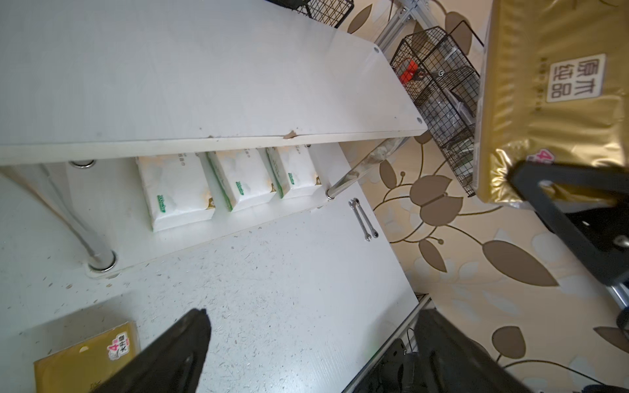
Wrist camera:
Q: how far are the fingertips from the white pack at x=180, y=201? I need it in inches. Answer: Looks like 12.7 inches.
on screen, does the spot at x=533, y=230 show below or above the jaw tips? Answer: In the shot, the spot at x=533, y=230 is above the jaw tips.
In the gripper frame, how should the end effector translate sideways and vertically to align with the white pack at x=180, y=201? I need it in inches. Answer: You'd move 8.1 inches to the left and 2.8 inches down.
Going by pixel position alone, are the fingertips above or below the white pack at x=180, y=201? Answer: In the frame, the fingertips are below the white pack at x=180, y=201.
